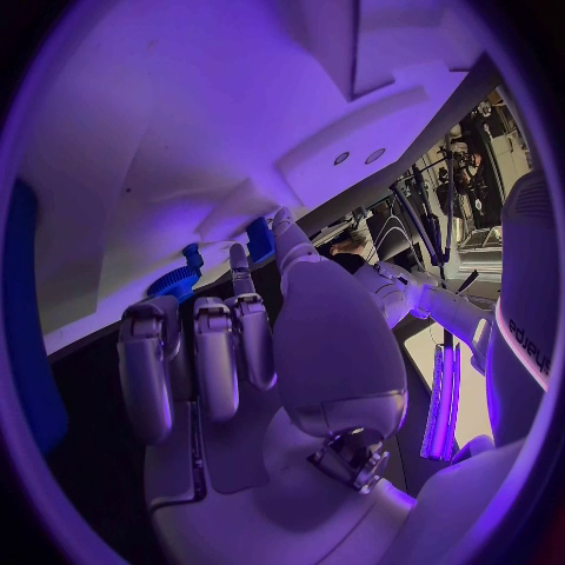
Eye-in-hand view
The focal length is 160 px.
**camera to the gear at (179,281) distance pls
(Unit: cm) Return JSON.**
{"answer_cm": 13.7}

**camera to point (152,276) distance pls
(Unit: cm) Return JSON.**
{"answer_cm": 11.3}

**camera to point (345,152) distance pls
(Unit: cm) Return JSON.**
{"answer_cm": 8.9}

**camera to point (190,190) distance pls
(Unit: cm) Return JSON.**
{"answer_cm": 6.4}

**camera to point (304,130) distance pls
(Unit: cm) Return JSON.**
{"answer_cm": 6.7}

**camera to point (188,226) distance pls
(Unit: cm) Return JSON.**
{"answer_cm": 9.1}

